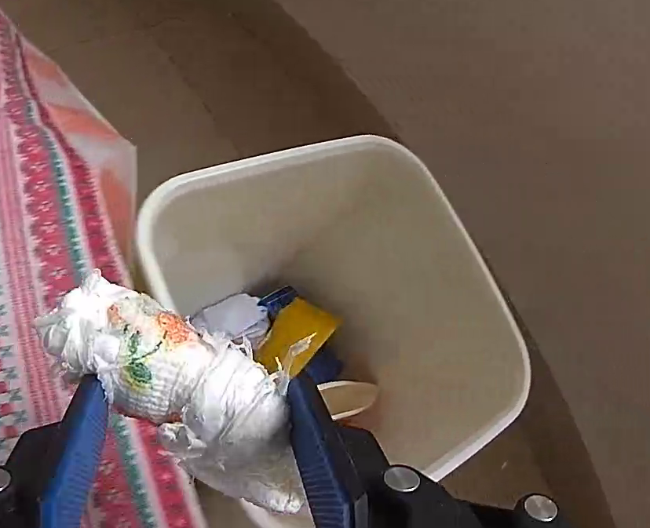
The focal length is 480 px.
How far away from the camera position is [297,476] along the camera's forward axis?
0.12 meters

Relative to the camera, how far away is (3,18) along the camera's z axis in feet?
1.09

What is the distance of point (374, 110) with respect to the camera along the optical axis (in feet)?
2.14

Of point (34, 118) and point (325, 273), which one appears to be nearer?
point (34, 118)

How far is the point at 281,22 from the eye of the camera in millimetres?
702

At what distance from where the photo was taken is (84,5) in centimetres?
66.3

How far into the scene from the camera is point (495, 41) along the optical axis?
0.48 metres

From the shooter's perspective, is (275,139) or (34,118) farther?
(275,139)

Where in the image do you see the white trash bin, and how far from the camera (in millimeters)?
(416, 299), 397 millimeters

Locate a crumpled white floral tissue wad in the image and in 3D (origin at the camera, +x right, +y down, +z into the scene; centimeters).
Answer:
[176,370], at (-3.5, 2.6, 10.9)

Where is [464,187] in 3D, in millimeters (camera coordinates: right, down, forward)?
(180, -95, 593)

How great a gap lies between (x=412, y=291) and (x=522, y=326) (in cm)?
27.6

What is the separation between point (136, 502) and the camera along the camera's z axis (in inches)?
7.60

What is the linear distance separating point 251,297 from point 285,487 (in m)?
0.36

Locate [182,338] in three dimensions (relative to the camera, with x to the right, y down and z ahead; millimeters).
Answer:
(-34, 18, 114)

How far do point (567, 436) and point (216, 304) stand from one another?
501 mm

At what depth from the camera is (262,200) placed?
339 mm

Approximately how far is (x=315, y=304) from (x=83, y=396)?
412mm

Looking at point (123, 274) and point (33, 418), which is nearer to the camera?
point (33, 418)
